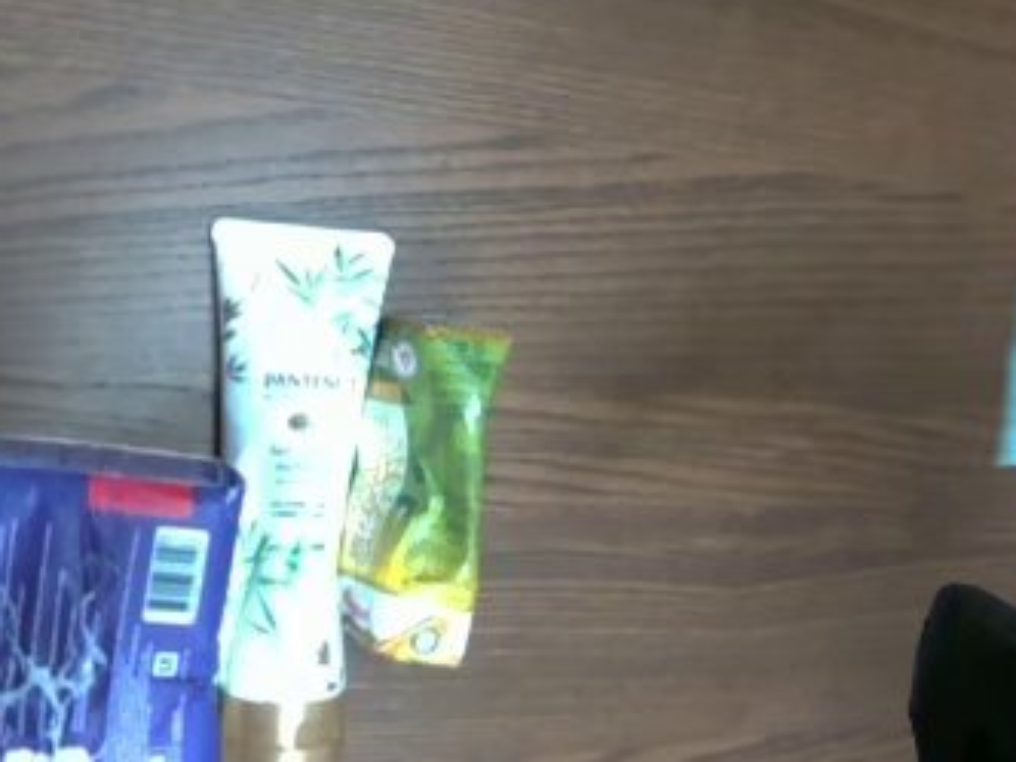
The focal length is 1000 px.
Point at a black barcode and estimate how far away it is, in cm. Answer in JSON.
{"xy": [179, 558], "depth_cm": 35.1}
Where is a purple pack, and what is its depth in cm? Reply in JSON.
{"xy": [50, 573], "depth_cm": 33.5}
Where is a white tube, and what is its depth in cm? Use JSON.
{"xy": [301, 273], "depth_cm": 41.2}
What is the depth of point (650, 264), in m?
0.483
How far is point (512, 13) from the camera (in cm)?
47.0
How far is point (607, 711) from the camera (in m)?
0.458
